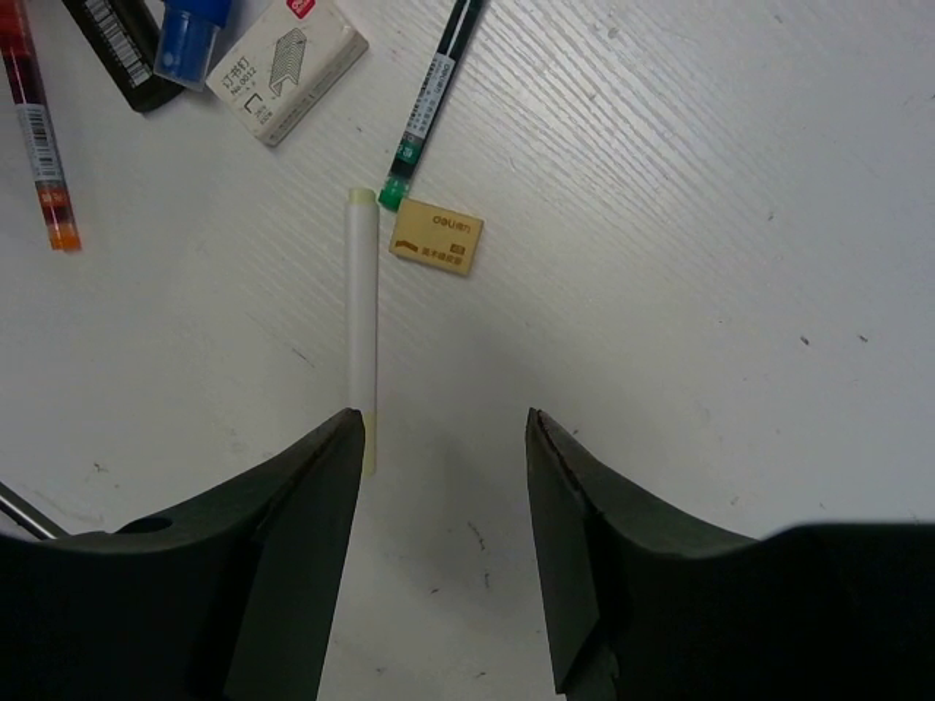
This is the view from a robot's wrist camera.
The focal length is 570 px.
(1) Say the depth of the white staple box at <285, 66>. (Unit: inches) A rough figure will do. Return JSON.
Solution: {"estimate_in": 8}
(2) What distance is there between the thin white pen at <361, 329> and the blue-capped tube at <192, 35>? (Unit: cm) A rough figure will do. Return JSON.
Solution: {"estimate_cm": 12}
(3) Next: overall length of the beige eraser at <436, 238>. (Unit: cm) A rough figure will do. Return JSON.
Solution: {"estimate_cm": 3}
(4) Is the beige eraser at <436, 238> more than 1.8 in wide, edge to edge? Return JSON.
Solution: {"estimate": false}
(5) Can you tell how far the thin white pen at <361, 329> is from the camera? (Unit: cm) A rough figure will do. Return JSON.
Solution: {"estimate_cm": 24}
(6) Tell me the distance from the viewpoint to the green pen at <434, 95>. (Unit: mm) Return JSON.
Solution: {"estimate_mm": 213}
